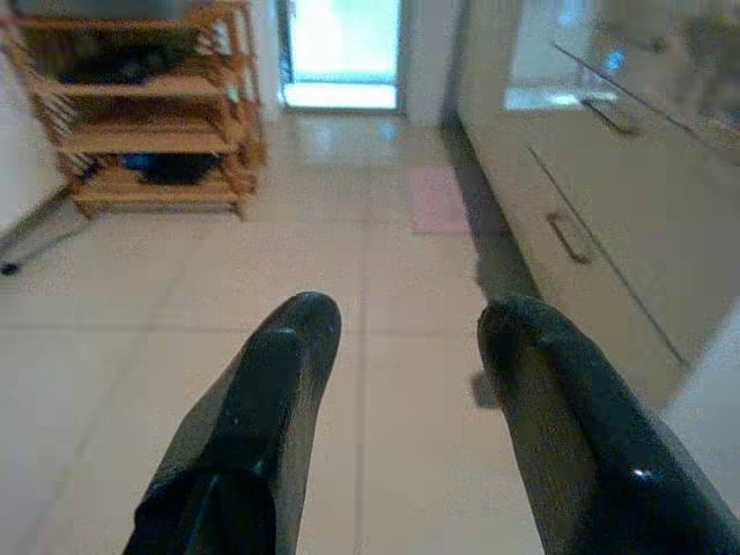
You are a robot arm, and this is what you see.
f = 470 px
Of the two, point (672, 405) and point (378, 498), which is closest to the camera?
Point (672, 405).

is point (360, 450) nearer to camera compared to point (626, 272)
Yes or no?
No.

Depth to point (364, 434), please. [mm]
Around 922 mm.

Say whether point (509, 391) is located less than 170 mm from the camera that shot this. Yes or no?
Yes.

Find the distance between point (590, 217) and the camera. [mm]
Around 883 mm.

